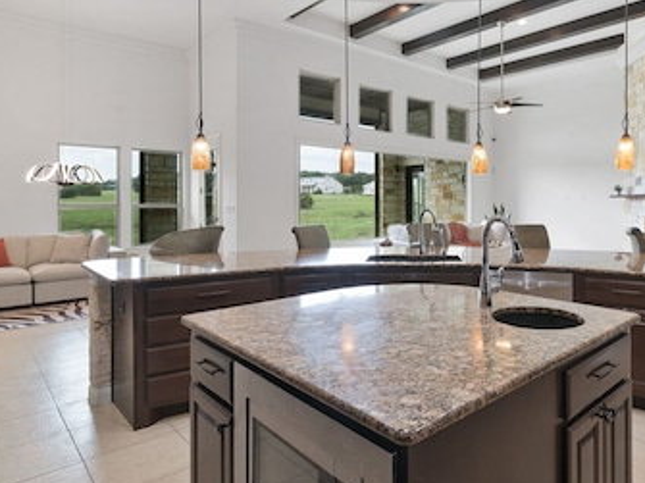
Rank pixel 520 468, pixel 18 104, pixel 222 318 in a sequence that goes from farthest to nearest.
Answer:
pixel 18 104
pixel 222 318
pixel 520 468

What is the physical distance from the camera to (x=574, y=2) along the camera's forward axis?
16.3ft

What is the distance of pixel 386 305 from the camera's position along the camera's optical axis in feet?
6.73

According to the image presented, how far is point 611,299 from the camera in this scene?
9.14 feet

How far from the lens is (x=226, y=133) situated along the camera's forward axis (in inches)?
267

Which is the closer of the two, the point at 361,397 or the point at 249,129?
the point at 361,397

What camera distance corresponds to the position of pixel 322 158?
7.53 m

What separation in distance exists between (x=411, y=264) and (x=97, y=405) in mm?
2238

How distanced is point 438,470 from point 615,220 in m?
7.93

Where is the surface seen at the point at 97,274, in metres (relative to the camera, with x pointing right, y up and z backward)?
(-1.30, -0.17, -3.29)

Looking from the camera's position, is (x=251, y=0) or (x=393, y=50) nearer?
(x=251, y=0)

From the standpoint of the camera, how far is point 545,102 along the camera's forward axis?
8.49 metres

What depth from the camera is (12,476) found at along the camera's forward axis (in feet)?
9.22

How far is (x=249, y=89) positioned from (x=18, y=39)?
304 cm

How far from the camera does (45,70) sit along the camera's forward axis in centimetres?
718

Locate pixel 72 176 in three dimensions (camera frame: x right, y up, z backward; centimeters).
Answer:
(-268, 79, -604)

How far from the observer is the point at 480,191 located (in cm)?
944

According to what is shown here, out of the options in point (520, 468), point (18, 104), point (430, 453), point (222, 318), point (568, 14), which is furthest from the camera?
point (18, 104)

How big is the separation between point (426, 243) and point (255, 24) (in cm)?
431

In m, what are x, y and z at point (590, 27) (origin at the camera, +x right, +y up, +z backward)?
(3.55, 2.84, -5.53)

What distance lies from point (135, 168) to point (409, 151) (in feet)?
14.3

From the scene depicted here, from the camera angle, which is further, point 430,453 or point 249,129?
point 249,129

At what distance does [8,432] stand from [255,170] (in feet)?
13.4
